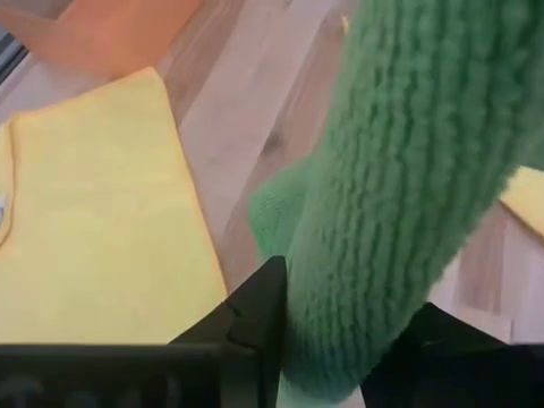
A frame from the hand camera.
The spot at (393, 368) is how far from the camera?
Options: 6.8 centimetres | 20.3 centimetres | 4.0 centimetres | 11.8 centimetres
Answer: 6.8 centimetres
How much depth separates the spot at (125, 247) from the spot at (221, 118)?
Options: 8.0 centimetres | 5.3 centimetres
Answer: 5.3 centimetres
depth check: the spot at (127, 273) vs the spot at (167, 36), which is farther
Options: the spot at (167, 36) | the spot at (127, 273)
Answer: the spot at (167, 36)
Find the distance between the spot at (345, 128) and the camera.
Options: 11.5 centimetres | 22.5 centimetres | 5.8 centimetres
Answer: 5.8 centimetres
I'm checking: the spot at (283, 128) further than 70 centimetres from the camera?
Options: No | Yes
Answer: No
What is the direct line distance between the spot at (127, 273) and the spot at (221, 118)?
Options: 78.1 centimetres | 35.6 centimetres | 16.3 centimetres | 171.2 centimetres
Answer: 16.3 centimetres
How far apart, point to point, are the spot at (283, 128) and the spot at (393, 368)?
Options: 2.8 centimetres | 6.0 centimetres | 28.5 centimetres | 13.1 centimetres
Answer: 28.5 centimetres
